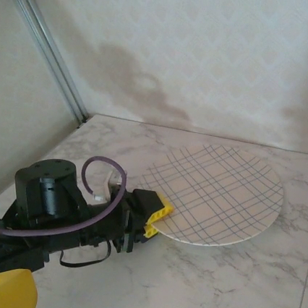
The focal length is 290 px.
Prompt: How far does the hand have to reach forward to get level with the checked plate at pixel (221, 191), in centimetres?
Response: 37.6

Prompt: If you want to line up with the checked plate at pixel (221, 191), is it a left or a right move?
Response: right

